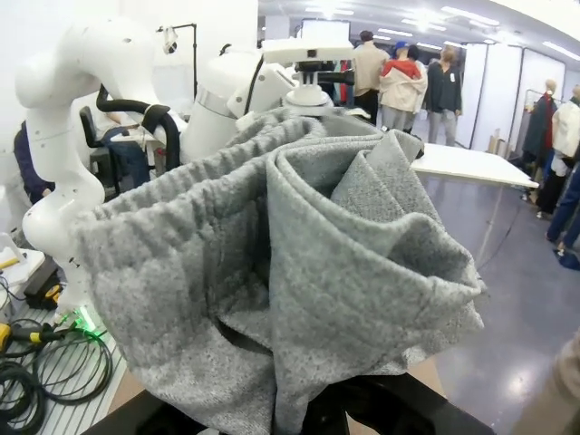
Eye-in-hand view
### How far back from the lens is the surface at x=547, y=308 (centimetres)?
The surface at x=547, y=308 sits about 180.5 centimetres away.

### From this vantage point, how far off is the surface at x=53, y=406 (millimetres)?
The camera is 544 millimetres from the surface at x=53, y=406.

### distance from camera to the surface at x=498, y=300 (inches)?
76.2 inches or so.

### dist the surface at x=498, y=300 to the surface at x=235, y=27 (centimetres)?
Close to 376.9 centimetres.

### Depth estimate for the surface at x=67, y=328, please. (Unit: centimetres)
Depth: 68.5 centimetres.

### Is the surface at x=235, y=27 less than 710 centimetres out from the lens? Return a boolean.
true

